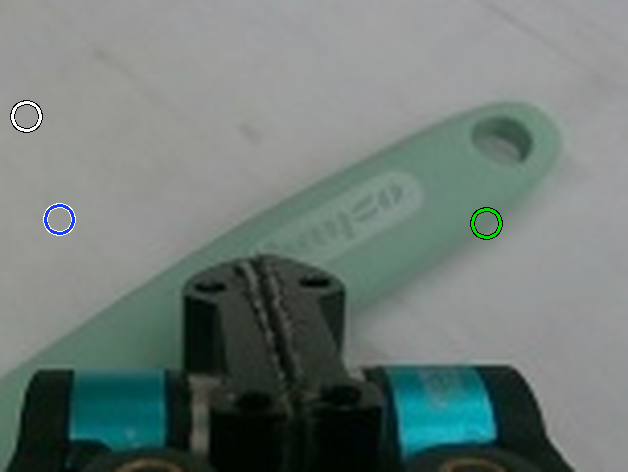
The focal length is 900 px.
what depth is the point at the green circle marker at 0.124 metres
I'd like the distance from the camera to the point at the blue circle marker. 0.121 metres
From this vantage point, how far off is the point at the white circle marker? 0.130 metres
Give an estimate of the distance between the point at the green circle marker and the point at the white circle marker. 0.067 metres
